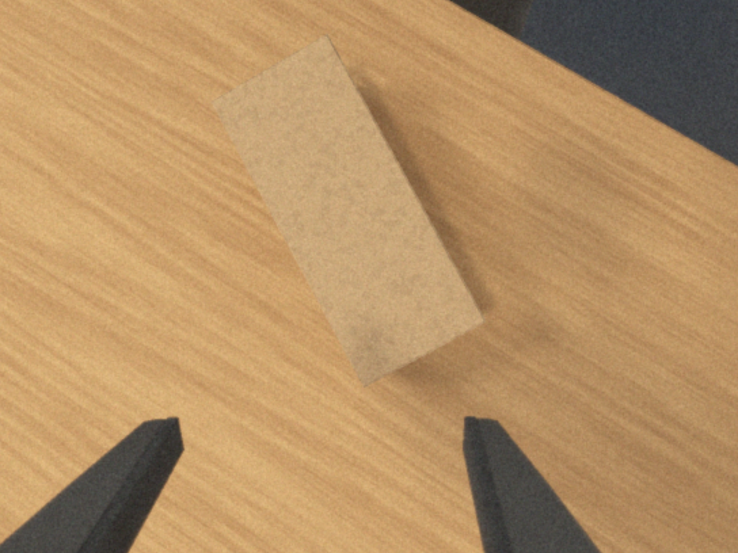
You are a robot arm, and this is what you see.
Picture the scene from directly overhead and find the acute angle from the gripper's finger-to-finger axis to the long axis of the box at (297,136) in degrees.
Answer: 62
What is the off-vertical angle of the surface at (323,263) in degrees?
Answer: 90
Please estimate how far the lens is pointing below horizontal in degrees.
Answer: 83
